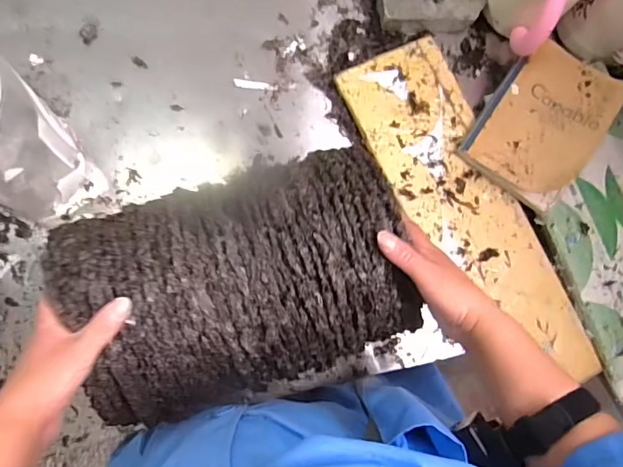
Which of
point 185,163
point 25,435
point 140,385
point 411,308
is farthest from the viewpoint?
point 185,163

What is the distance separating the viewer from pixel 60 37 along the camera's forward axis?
2.022 ft

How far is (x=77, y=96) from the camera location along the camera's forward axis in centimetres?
59.9

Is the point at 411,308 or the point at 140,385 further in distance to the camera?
the point at 411,308

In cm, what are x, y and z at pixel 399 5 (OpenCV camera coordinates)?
(11.4, -29.2, 64.4)

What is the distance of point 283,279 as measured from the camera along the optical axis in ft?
1.306

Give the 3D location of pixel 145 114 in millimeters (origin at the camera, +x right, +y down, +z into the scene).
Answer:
(-203, -144, 611)

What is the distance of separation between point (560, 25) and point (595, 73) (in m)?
0.086

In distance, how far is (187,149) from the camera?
2.005ft

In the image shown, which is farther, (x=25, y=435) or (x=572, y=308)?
(x=572, y=308)

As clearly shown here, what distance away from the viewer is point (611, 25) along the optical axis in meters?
0.634

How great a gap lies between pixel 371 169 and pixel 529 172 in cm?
27.3

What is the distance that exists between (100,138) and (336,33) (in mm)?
328

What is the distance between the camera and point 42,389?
0.337 meters

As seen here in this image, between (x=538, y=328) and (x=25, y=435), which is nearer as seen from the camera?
(x=25, y=435)

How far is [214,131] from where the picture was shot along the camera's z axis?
618 millimetres

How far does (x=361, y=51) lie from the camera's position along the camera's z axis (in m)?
0.654

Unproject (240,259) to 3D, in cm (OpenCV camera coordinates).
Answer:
(-5.8, 2.3, 39.8)

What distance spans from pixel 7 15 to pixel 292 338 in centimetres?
53.4

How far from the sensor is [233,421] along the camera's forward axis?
390mm

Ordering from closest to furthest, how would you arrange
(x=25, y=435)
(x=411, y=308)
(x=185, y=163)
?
1. (x=25, y=435)
2. (x=411, y=308)
3. (x=185, y=163)

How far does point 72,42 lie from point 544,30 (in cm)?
57.1

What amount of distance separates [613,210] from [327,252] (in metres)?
0.469
